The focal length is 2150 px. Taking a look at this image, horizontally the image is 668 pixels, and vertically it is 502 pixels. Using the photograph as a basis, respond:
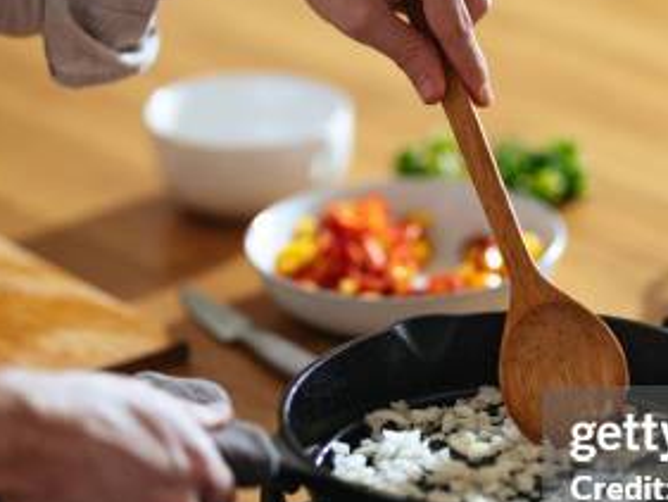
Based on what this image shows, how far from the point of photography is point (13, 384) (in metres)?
1.09

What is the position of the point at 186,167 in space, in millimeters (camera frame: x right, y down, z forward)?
(-129, -73, 1891)

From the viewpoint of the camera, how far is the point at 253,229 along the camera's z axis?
1.76 meters

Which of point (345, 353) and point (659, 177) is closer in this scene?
point (345, 353)

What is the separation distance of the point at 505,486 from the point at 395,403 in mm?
147

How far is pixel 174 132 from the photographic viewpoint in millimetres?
2002

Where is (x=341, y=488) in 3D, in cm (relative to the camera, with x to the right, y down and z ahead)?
(0, 13, 118)

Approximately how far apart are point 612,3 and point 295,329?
82 cm

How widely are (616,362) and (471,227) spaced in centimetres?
46

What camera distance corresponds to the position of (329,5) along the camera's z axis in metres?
1.47

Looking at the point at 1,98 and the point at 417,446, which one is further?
the point at 1,98

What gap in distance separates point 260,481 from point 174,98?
2.91ft

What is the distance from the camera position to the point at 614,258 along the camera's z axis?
1.79 metres

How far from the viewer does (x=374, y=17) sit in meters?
1.45

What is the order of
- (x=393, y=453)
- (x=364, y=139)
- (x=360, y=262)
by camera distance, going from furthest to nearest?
(x=364, y=139), (x=360, y=262), (x=393, y=453)

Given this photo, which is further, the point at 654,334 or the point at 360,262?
the point at 360,262

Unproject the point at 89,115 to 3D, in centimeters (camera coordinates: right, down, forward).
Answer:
(-25, -14, 219)

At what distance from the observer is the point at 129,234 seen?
192 centimetres

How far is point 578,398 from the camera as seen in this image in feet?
4.40

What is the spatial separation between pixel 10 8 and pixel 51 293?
291 mm

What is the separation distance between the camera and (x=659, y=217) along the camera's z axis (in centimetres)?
187

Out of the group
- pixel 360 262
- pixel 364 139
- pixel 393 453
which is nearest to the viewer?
pixel 393 453

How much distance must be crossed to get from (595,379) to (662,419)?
2.1 inches
